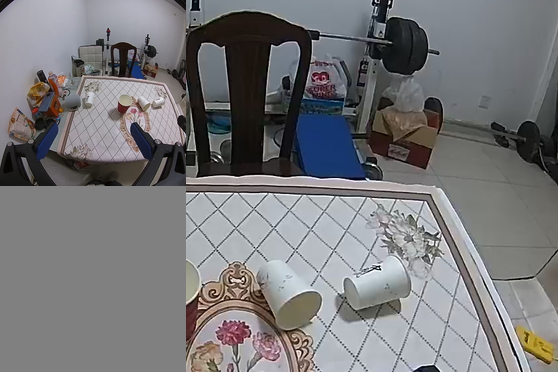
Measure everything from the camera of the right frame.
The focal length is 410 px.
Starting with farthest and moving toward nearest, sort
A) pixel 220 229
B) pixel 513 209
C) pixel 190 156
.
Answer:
pixel 513 209 → pixel 190 156 → pixel 220 229

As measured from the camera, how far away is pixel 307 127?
6.615 feet

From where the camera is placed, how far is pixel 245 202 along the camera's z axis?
2.476 ft

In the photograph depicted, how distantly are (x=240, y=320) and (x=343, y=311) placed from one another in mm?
160

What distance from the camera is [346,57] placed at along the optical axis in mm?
2491

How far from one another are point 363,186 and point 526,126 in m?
2.55

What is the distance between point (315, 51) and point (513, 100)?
1573 mm

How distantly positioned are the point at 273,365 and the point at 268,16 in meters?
1.11

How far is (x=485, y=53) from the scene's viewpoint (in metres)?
2.74

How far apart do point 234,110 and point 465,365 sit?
1097 mm

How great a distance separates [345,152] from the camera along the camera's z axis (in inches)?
77.84

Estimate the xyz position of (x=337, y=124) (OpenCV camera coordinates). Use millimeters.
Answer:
(-173, -325, 2149)

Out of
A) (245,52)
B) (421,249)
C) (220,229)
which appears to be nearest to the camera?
(220,229)

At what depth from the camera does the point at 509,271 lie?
1930 mm

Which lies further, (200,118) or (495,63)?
(495,63)

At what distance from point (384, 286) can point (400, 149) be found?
1.88 meters

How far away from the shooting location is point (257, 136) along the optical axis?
54.60 inches

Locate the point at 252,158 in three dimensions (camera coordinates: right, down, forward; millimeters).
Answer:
(-420, -101, 1409)

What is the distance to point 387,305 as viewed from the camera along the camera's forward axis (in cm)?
63.9

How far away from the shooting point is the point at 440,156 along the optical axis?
2.68 meters

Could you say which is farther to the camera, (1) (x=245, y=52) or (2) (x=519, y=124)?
(2) (x=519, y=124)

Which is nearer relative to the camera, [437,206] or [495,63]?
[437,206]

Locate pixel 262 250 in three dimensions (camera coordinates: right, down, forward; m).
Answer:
(-0.184, 0.109, 0.665)
